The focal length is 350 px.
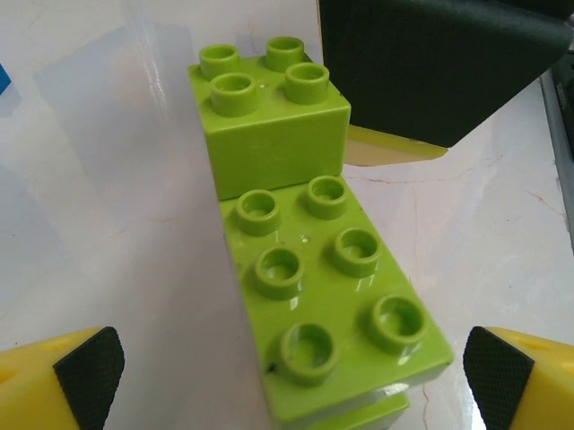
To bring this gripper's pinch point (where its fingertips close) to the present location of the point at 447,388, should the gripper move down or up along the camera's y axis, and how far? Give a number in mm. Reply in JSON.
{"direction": "down", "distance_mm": 41}

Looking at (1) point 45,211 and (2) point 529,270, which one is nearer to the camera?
(2) point 529,270

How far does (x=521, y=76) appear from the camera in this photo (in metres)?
0.08

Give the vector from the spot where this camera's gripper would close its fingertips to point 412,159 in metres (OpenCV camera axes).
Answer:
(0.036, -0.051, 0.012)

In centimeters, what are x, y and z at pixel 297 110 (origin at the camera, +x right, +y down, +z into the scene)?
(0.2, -2.4, 8.1)

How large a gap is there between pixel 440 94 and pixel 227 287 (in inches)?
5.45

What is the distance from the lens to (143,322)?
0.564 ft

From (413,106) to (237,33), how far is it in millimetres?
384

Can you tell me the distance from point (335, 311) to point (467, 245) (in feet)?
0.54

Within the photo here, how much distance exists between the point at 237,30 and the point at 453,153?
30.0 cm

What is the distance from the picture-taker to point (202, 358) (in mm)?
160

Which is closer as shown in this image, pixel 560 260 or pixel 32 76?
pixel 560 260

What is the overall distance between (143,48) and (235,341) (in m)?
0.35

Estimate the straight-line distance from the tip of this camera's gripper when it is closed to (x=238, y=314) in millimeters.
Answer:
86

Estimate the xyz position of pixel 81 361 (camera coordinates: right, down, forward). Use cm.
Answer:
(-4.6, 3.3, 7.7)

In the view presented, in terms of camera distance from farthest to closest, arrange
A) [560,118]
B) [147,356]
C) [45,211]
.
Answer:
[560,118], [45,211], [147,356]

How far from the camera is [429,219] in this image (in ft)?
0.71

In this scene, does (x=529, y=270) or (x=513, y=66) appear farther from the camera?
(x=529, y=270)

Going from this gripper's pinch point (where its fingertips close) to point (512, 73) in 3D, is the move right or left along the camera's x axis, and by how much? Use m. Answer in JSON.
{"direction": "right", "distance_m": 0.050}

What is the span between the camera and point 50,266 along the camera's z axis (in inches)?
7.60

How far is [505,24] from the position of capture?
73mm

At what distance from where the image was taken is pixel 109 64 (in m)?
0.36

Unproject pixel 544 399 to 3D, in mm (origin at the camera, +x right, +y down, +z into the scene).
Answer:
(49, 35, 66)

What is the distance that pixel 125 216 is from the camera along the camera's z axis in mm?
219

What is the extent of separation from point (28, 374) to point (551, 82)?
43.5cm

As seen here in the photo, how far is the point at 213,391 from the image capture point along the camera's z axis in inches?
5.93

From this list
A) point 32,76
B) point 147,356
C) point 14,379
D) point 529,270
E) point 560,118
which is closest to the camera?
point 14,379
